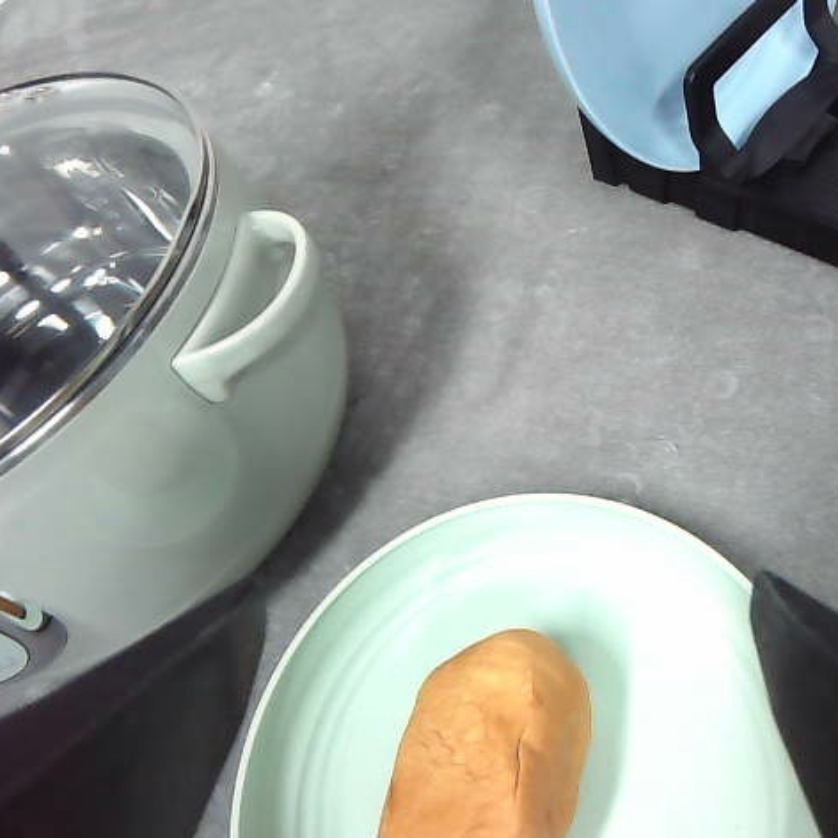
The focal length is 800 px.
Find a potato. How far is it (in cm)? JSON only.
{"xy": [490, 741], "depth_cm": 23.7}
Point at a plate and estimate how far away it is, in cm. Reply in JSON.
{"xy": [636, 574], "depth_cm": 30.4}
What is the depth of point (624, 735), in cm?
27.9
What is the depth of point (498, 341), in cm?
40.0
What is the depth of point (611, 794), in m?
0.270
